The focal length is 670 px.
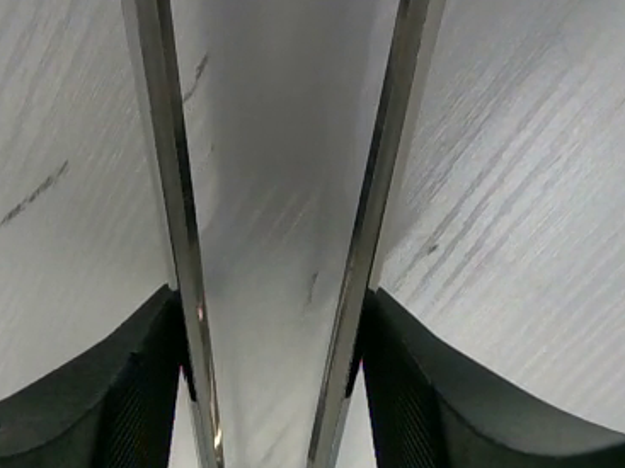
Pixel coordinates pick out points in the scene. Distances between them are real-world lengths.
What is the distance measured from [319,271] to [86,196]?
2.12 inches

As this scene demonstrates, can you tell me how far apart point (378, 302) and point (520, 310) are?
4.2 cm

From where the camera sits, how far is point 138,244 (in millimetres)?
149

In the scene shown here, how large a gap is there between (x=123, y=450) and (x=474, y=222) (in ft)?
0.288

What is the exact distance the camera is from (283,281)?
154mm

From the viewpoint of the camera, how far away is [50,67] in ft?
0.420

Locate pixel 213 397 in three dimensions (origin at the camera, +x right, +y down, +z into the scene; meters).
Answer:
(-0.025, 0.042, 0.171)

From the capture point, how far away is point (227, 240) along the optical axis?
148 mm

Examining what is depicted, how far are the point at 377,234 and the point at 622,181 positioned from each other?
5.2 cm

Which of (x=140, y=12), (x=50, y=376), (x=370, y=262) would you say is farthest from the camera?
(x=370, y=262)

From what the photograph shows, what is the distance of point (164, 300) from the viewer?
13.2 centimetres

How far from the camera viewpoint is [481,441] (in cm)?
6.8

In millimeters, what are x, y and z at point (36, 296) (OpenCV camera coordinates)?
(-66, 15, 156)

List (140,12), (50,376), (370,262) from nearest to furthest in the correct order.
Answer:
(50,376) → (140,12) → (370,262)

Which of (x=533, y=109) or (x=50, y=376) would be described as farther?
(x=533, y=109)

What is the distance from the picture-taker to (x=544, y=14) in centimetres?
12.3

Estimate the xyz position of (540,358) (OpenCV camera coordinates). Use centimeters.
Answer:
(5.5, 3.0, 16.5)

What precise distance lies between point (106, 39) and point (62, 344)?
0.257 ft

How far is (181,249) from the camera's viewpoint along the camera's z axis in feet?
0.489

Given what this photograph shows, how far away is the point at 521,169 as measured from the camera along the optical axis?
0.139 meters

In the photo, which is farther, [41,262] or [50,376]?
[41,262]

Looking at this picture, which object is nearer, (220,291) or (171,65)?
(171,65)
